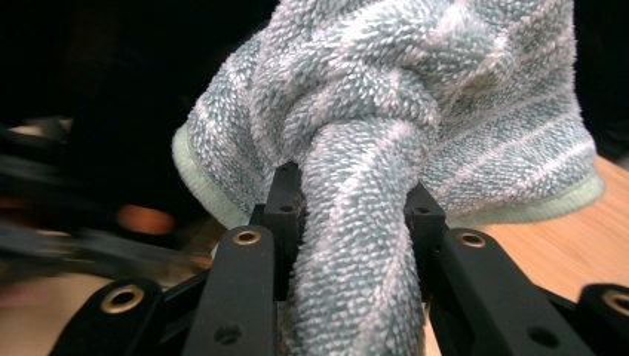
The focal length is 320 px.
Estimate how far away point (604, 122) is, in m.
1.325
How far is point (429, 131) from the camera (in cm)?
9.0
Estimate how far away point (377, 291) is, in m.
0.066
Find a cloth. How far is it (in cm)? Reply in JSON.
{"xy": [356, 245], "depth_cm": 7.0}
